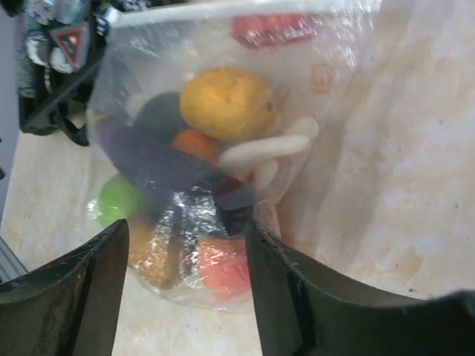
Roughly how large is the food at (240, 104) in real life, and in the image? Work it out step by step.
Physical span ≈ 7.9 cm
Endpoints: (179, 104), (277, 104)
Span in the image = 277 - 179 = 98 px
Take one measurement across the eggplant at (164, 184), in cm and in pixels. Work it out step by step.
Physical span ≈ 4.4 cm
Endpoints: (153, 205), (182, 151)
Span in the image = √((182 - 153)² + (205 - 151)²) = 61 px
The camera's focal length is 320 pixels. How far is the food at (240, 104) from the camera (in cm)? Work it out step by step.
Distance from the camera = focal length × physical span / span in the image = 320 × 7.9 / 98 = 25.8 cm
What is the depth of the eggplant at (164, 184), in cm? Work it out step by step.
Distance from the camera = focal length × physical span / span in the image = 320 × 4.4 / 61 = 23.1 cm
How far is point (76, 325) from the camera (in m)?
0.077
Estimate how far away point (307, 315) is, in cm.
7.0
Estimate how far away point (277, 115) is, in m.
0.250
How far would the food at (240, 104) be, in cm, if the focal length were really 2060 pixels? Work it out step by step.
Distance from the camera = focal length × physical span / span in the image = 2060 × 7.9 / 98 = 166.1 cm
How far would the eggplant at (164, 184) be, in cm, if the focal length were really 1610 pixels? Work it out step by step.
Distance from the camera = focal length × physical span / span in the image = 1610 × 4.4 / 61 = 116.1 cm
